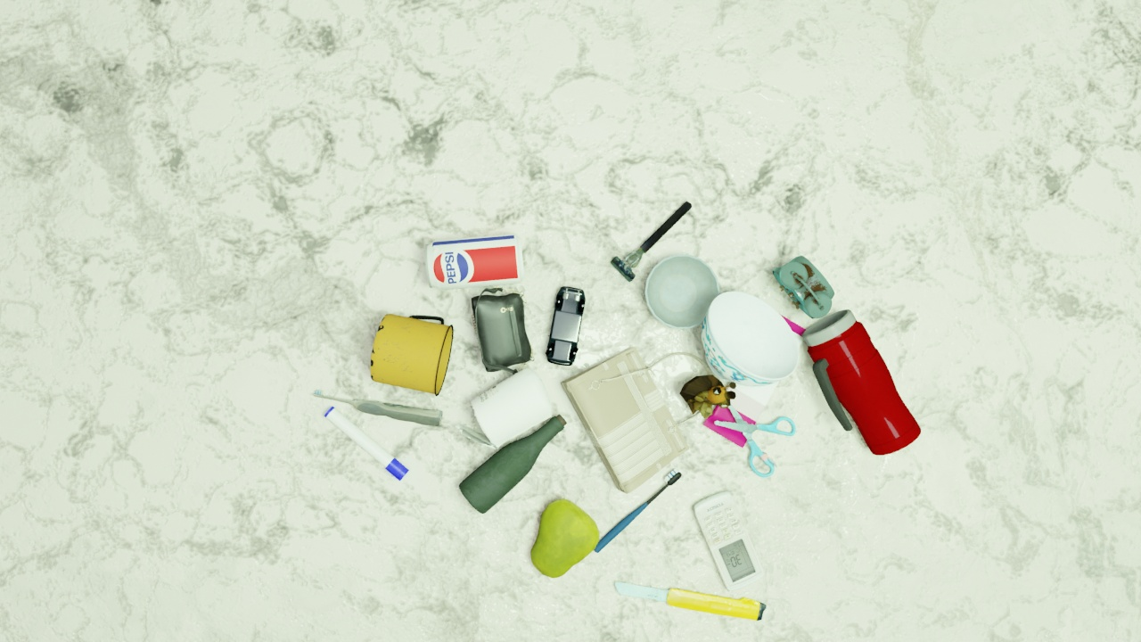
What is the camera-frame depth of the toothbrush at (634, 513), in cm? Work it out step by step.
Edge pixels: (594, 552), (678, 471)
True size across the view ~ 16.7 cm
Apparent size = sqrt((678 - 594)**2 + (552 - 471)**2) = 117 px
Focal length ~ 820 px
Distance = focal length * true size / apparent size = 820 * 16.7 / 117 = 117.0 cm
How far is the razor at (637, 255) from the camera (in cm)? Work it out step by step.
Edge pixels: (619, 273), (690, 202)
True size across the view ~ 14.4 cm
Apparent size = sqrt((690 - 619)**2 + (273 - 202)**2) = 100 px
Distance = focal length * true size / apparent size = 820 * 14.4 / 100 = 118.1 cm
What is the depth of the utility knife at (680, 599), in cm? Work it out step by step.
Edge pixels: (615, 590), (764, 611)
True size across the view ~ 21.6 cm
Apparent size = sqrt((764 - 615)**2 + (611 - 590)**2) = 150 px
Distance = focal length * true size / apparent size = 820 * 21.6 / 150 = 118.1 cm
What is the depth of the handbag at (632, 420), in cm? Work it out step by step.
Edge pixels: (599, 362), (659, 473)
True size across the view ~ 18.0 cm
Apparent size = sqrt((659 - 599)**2 + (473 - 362)**2) = 126 px
Distance = focal length * true size / apparent size = 820 * 18.0 / 126 = 117.1 cm
